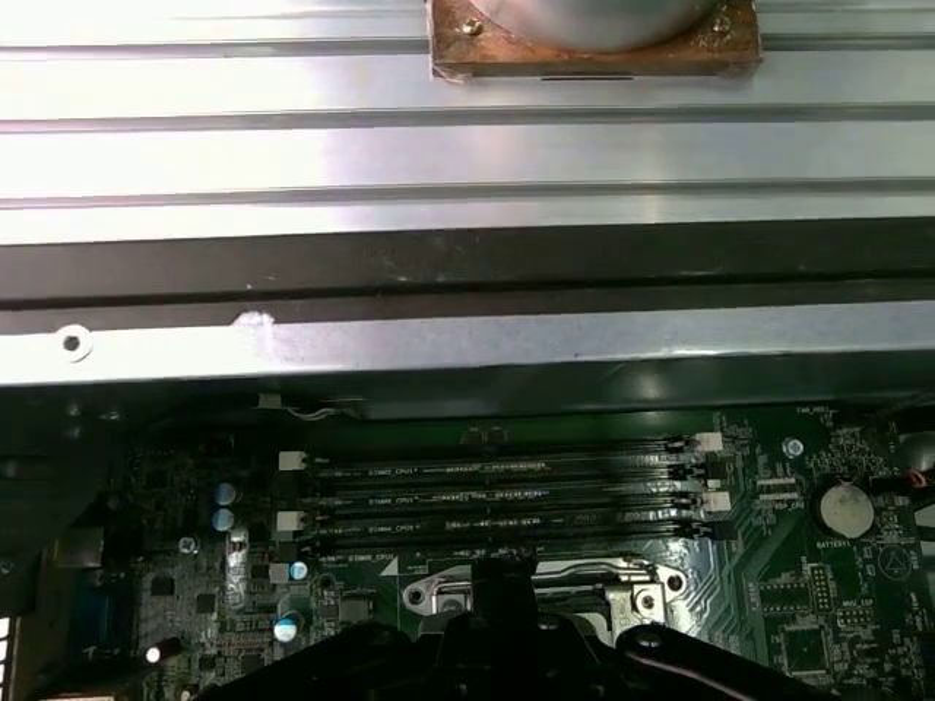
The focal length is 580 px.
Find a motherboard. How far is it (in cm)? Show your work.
Location: (738, 529)
Opposite edges: (145, 554), (919, 551)
Size in pixels = √((919 − 145)² + (554 − 551)²) = 774 px
True size ≈ 29.1 cm
Distance from the camera = focal length × true size ÷ size in pixels = 580 × 29.1 ÷ 774 = 21.8 cm
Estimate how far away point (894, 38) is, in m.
0.283
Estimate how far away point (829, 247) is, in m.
0.077
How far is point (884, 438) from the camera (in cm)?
22.7
